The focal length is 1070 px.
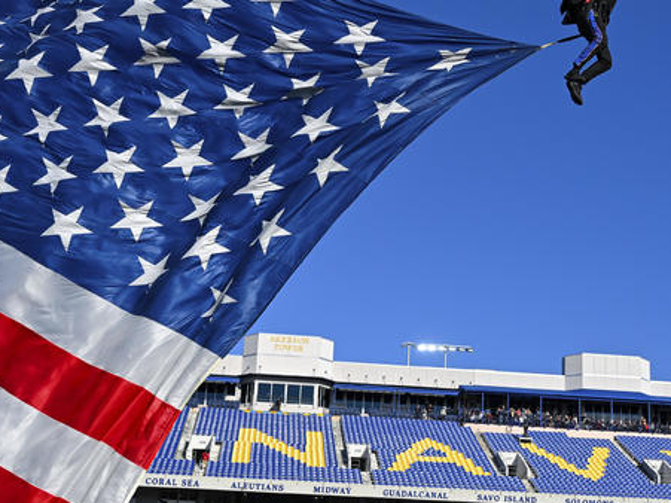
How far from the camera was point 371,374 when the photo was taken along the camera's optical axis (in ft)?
196

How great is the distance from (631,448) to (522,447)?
6.08m

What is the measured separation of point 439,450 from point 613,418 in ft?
40.5

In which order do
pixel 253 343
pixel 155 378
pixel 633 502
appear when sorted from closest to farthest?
1. pixel 155 378
2. pixel 633 502
3. pixel 253 343

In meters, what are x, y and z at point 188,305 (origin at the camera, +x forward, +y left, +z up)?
(7.11, 0.95, -0.36)

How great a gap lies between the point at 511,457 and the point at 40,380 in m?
47.0

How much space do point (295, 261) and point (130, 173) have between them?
4.28 ft

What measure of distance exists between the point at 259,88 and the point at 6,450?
308cm

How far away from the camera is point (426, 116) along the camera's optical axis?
26.0ft

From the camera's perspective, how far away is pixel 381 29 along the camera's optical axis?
321 inches

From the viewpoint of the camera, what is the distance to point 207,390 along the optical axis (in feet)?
191

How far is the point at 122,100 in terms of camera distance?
7.91 metres

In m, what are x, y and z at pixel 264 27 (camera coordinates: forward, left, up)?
(8.16, 0.52, 1.68)

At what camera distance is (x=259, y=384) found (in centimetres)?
5762

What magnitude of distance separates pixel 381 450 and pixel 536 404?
12131 millimetres

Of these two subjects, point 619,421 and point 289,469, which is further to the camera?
point 619,421

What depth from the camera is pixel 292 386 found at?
5785 cm

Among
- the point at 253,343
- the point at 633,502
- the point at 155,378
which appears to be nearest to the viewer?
the point at 155,378

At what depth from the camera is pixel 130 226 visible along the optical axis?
737 cm

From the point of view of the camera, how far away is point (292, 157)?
7.74 metres

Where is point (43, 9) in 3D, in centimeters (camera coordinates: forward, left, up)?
(830, 217, 181)

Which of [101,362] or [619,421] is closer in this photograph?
[101,362]
